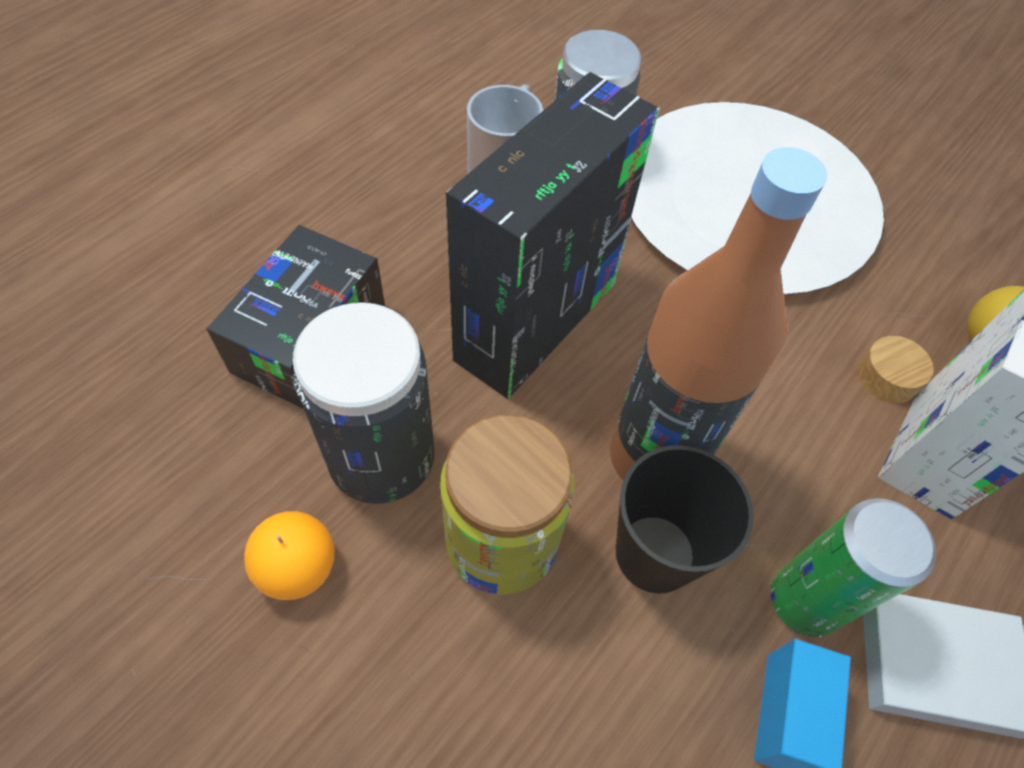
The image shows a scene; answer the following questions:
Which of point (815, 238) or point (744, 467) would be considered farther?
point (815, 238)

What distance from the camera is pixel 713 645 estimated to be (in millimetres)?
527

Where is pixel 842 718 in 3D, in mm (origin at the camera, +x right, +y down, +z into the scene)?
(202, 204, 457)

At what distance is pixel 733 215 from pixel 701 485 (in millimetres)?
332

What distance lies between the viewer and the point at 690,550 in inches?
21.96

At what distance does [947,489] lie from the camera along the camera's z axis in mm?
562

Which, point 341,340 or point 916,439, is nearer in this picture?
point 341,340

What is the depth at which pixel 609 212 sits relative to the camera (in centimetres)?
56.1

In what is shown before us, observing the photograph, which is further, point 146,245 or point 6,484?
point 146,245

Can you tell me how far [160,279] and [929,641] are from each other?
677 mm

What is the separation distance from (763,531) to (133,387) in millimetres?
515

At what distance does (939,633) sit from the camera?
1.691 feet

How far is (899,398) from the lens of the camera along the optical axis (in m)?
0.630

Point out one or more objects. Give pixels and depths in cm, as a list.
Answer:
- jar (367, 400): 44.3 cm
- plate (719, 178): 76.2 cm

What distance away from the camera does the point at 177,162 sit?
2.444 feet

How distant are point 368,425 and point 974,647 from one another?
436 millimetres

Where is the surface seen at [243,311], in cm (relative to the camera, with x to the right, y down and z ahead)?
(-20.7, -5.6, 57.7)

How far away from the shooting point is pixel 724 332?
0.410 meters
